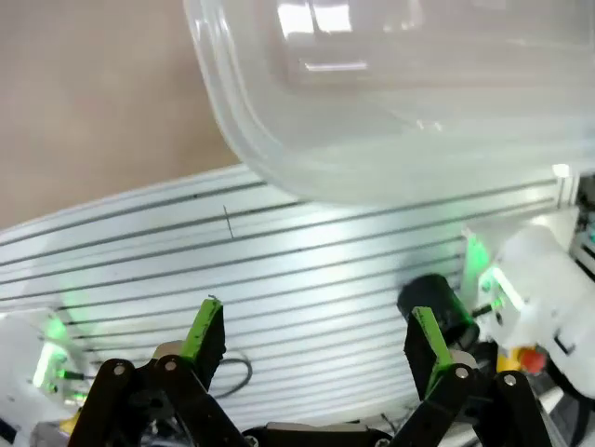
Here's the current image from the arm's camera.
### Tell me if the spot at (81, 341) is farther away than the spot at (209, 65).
Yes.

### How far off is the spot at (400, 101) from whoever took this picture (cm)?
Approximately 18.4cm.

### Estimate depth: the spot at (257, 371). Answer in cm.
Roughly 50.0cm.

